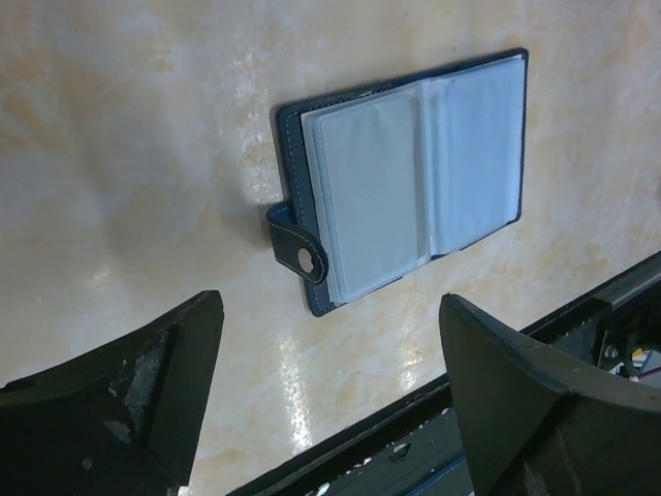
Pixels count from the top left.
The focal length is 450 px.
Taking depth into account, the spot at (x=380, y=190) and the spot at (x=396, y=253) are 3.8 centimeters apart.
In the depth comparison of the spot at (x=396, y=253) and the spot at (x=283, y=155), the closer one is the spot at (x=283, y=155).
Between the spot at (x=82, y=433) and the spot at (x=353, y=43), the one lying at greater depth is the spot at (x=353, y=43).
